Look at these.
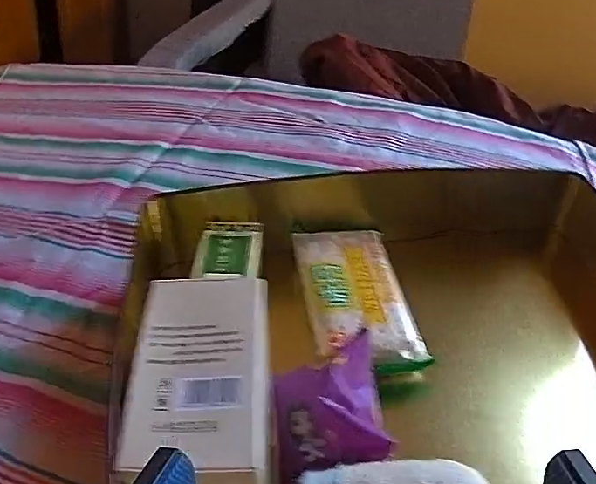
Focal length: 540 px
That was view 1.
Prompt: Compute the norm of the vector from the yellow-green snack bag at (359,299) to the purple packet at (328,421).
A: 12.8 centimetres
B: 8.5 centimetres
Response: B

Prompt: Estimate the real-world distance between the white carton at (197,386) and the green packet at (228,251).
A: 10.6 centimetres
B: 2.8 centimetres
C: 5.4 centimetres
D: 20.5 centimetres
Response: A

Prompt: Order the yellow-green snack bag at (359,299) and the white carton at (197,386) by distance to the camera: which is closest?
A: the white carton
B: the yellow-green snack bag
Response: A

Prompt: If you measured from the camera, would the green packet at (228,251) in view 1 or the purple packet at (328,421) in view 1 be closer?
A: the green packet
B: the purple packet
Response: B

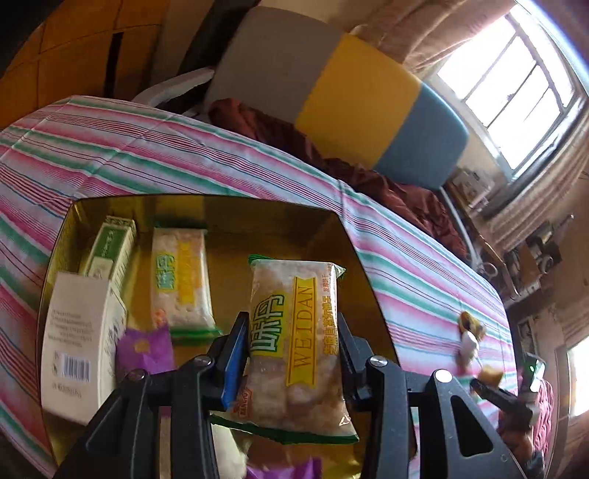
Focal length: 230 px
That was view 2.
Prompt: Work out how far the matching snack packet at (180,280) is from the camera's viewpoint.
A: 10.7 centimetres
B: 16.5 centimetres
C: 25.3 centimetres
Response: B

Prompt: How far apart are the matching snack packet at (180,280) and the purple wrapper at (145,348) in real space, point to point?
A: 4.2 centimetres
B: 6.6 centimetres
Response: B

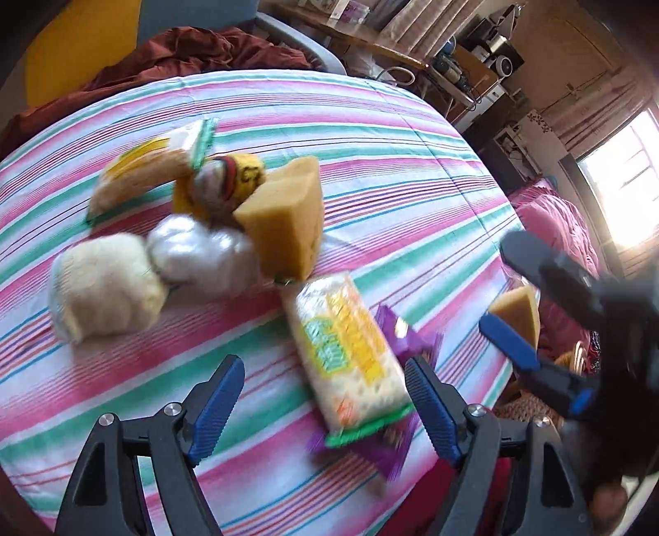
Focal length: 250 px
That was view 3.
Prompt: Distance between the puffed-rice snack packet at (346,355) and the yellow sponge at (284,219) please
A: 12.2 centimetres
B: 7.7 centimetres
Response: B

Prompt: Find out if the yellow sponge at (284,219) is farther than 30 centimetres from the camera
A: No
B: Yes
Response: A

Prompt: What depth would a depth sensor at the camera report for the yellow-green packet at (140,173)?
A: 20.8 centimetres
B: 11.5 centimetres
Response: B

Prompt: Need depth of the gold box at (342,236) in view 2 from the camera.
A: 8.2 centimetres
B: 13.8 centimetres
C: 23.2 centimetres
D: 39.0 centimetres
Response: C

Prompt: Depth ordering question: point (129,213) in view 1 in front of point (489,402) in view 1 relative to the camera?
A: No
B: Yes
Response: A

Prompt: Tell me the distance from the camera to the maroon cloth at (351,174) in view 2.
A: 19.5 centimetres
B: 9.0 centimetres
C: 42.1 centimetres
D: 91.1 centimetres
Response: C

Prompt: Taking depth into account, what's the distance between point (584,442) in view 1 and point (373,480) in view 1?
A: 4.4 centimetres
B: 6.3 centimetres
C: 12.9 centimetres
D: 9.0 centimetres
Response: C

